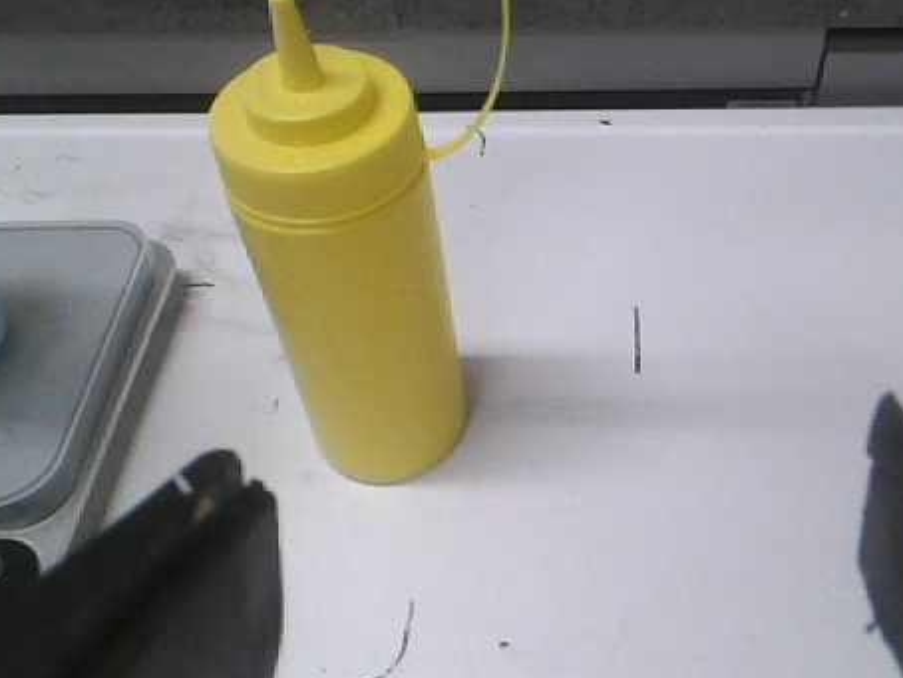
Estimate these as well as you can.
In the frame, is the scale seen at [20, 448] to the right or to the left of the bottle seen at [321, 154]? left
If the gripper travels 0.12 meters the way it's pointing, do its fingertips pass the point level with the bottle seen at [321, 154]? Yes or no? no
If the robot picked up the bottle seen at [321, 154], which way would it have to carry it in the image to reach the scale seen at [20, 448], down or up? down
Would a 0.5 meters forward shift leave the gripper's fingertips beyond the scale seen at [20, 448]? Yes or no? yes
